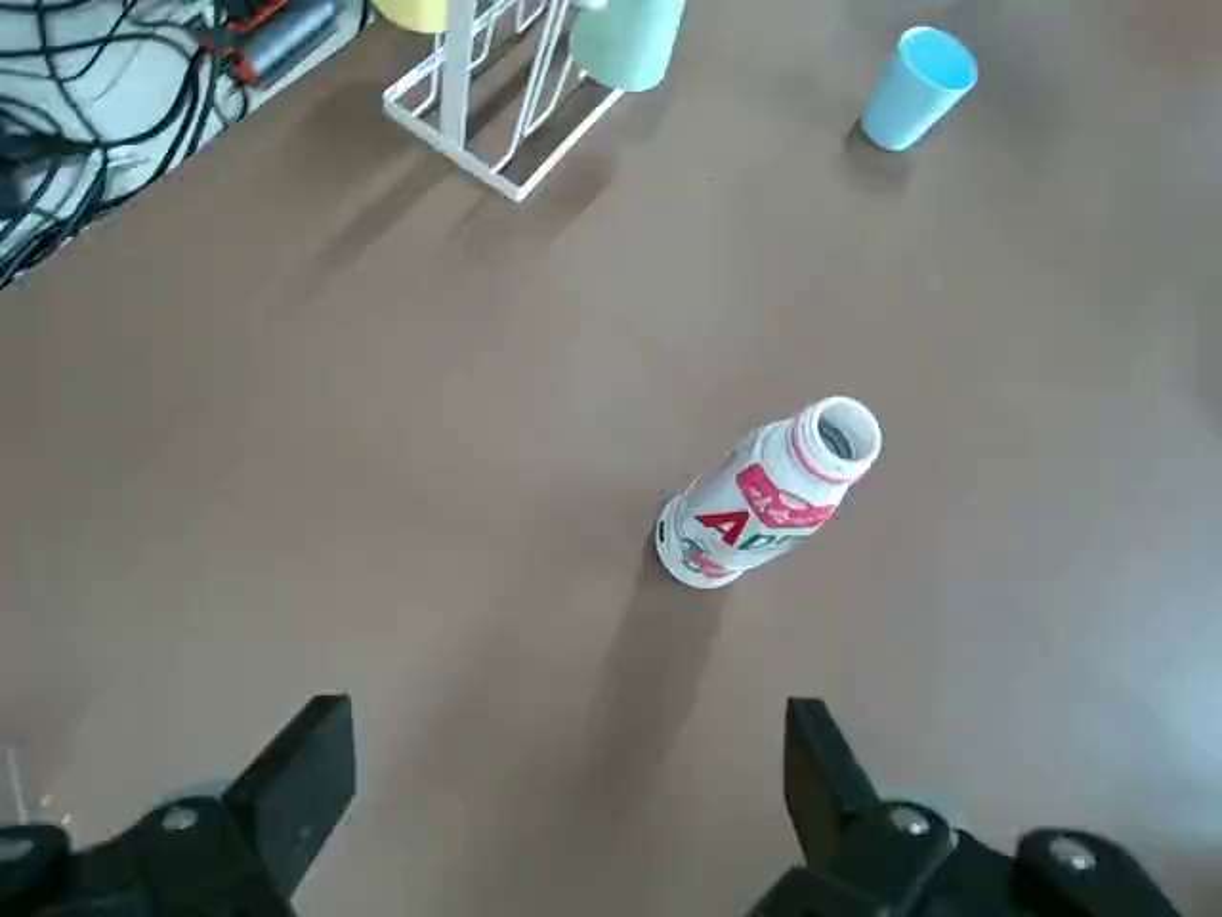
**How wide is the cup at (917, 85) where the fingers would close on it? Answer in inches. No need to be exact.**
roughly 3 inches

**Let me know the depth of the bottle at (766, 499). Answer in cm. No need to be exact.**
Depth: 37 centimetres.

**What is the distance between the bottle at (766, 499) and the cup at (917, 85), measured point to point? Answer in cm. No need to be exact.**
~48 centimetres

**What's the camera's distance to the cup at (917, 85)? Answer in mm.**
Around 643 millimetres.

